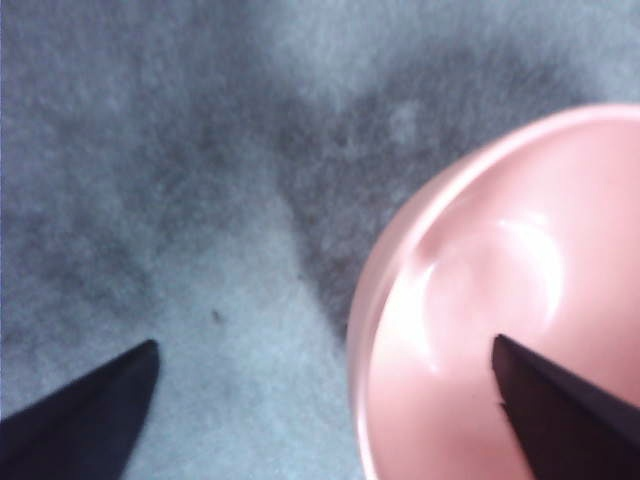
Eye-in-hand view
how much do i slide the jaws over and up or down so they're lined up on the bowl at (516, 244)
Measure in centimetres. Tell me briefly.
That's 6.2 centimetres right and 1.6 centimetres up.

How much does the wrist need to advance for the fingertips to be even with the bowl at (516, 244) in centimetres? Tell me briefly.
3.8 centimetres or so.

